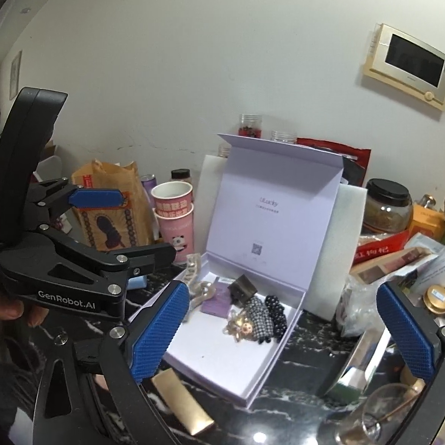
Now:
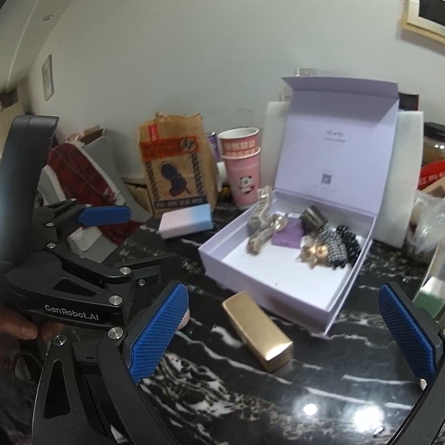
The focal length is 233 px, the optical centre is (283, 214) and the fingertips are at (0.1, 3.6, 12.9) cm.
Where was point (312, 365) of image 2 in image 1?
[235, 435]
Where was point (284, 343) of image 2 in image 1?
[207, 420]
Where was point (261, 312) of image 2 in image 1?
[185, 391]
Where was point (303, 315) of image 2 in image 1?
[226, 392]
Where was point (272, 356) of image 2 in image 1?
[196, 431]
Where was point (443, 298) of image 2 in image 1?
[360, 392]
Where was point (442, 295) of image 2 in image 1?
[360, 388]
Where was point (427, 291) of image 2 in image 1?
[345, 382]
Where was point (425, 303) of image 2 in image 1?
[341, 394]
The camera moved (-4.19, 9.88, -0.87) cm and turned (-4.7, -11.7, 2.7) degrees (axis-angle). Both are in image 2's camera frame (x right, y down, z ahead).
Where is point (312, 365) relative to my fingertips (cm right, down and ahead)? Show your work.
Same point in image 1: (235, 435)
Lens distortion: too large to triangulate
Depth by eye ≈ 24.6 cm
Right of the camera ≈ 3.6 cm
Down from the camera ≈ 18.8 cm
Offset = (right, down, depth) - fingertips = (3.6, 18.8, 24.6) - (0.1, 3.6, 12.9) = (3.5, 15.2, 11.7) cm
Between the fingers? no
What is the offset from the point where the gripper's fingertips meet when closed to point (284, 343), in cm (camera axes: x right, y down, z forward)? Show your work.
Same point in image 1: (207, 420)
Lens distortion: too large to triangulate
Depth by eye ≈ 23.2 cm
Right of the camera ≈ 0.1 cm
Down from the camera ≈ 14.4 cm
Offset = (right, down, depth) - fingertips = (0.1, 14.4, 23.2) - (0.1, 3.6, 12.9) = (0.0, 10.8, 10.3) cm
Between the fingers? no
